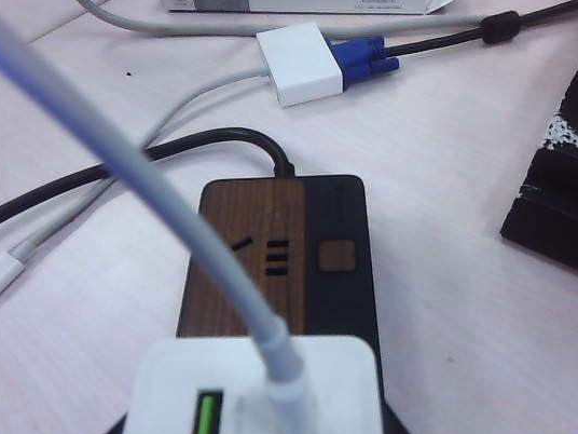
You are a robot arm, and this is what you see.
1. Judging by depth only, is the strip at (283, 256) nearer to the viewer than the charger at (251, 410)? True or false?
false
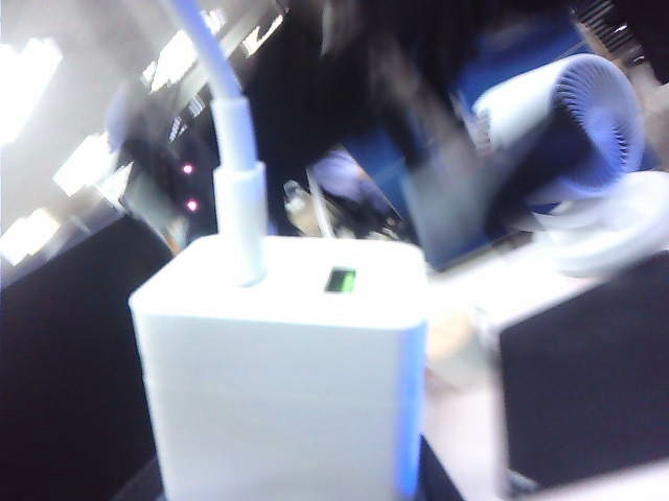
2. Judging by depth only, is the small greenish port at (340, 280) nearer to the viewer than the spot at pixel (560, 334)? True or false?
true
